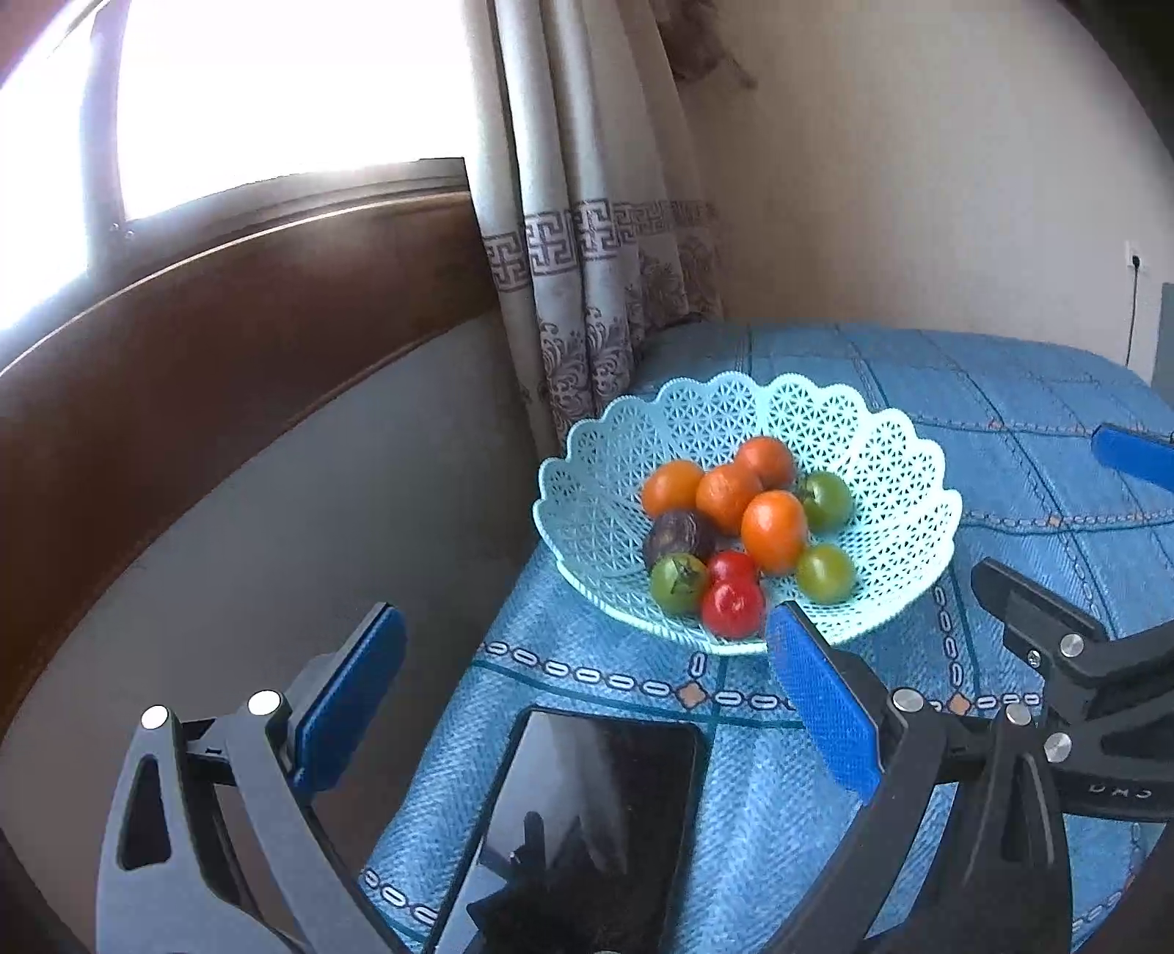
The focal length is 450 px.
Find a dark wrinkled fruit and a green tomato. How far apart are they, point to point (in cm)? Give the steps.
Dark wrinkled fruit: pixel (679, 531), depth: about 22.2 cm
Green tomato: pixel (825, 574), depth: about 18.0 cm
Gap in the image plane: about 6.3 cm
Depth gap = 22.2 - 18.0 = 4.2 cm
Total distance = sqrt(gap in the image plane^2 + depth gap^2) = sqrt(6.3^2 + 4.2^2) = 7.6 cm
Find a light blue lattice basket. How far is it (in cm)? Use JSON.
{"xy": [899, 541], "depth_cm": 18.6}
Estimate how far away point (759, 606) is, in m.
0.174
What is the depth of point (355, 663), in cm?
7.8
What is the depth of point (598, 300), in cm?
33.2
